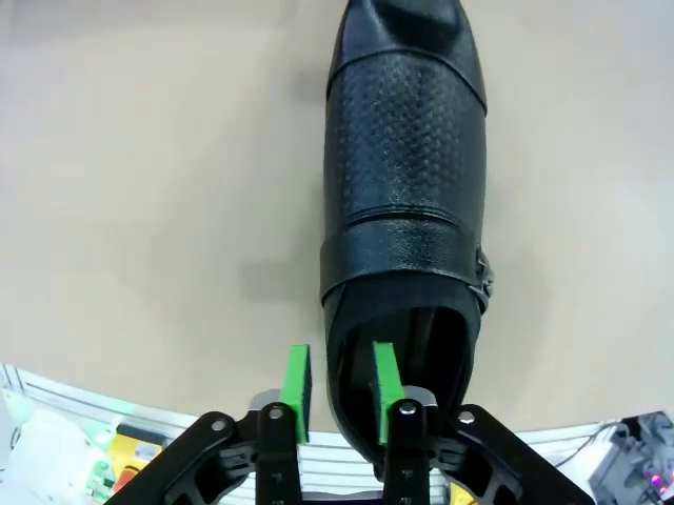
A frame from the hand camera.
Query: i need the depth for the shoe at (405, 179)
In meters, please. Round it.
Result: 0.15 meters
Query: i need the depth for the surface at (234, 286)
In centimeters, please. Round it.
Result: 24 centimeters
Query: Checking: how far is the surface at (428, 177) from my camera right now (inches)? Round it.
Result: 6 inches
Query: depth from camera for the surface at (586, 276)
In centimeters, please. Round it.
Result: 25 centimeters
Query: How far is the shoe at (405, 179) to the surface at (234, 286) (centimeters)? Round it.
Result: 14 centimeters
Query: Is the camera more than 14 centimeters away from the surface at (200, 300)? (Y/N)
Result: Y
